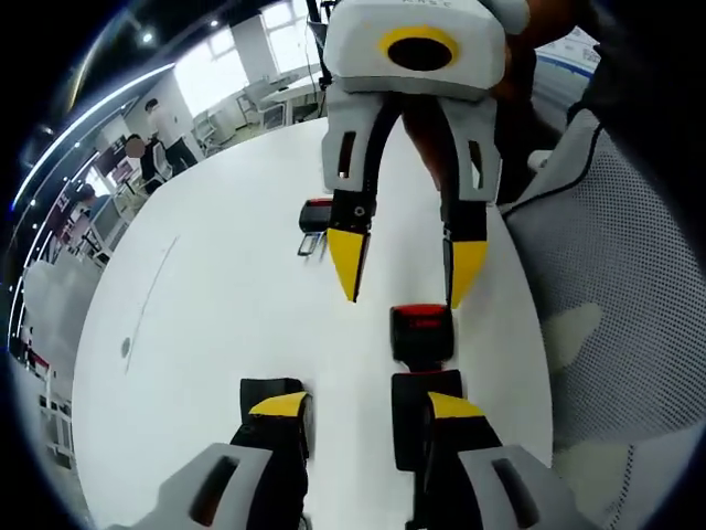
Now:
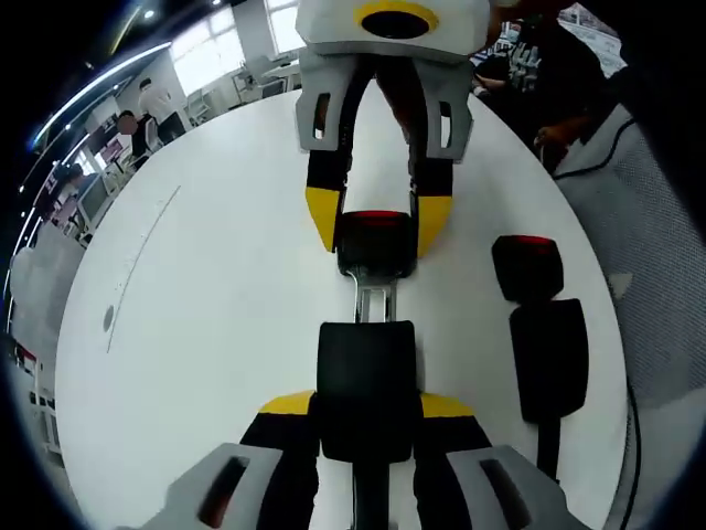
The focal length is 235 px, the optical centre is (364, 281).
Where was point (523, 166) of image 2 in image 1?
hidden
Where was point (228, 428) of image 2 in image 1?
[204, 429]
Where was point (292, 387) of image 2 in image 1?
hidden
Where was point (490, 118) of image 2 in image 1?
hidden
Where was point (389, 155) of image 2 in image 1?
hidden
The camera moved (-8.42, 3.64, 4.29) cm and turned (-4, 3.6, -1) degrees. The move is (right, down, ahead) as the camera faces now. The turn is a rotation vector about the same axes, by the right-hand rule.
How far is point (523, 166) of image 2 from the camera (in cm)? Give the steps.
Same point in image 1: hidden, so can't triangulate
Estimated depth ≈ 22.4 cm
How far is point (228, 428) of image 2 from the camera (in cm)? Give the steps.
Same point in image 1: (204, 429)
Lens distortion: too large to triangulate
Estimated depth ≈ 12.0 cm
